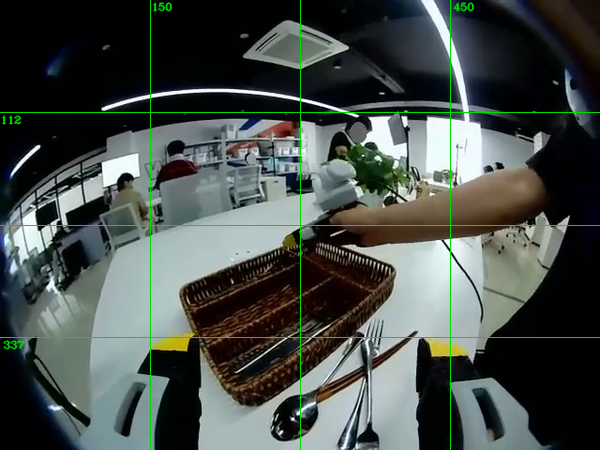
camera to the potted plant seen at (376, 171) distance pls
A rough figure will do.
71 centimeters.

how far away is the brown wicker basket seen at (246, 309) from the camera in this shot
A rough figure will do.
33 centimeters.

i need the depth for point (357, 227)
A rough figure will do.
30 centimeters.

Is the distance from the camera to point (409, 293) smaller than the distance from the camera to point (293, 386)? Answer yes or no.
No.

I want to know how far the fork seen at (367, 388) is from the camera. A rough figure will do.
19 centimeters.

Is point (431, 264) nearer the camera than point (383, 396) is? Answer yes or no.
No.

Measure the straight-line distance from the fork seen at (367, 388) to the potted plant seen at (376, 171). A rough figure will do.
72 centimeters.

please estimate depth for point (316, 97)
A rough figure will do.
358 centimeters.

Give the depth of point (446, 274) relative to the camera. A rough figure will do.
40 centimeters.

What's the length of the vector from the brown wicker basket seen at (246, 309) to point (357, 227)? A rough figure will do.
24 centimeters.

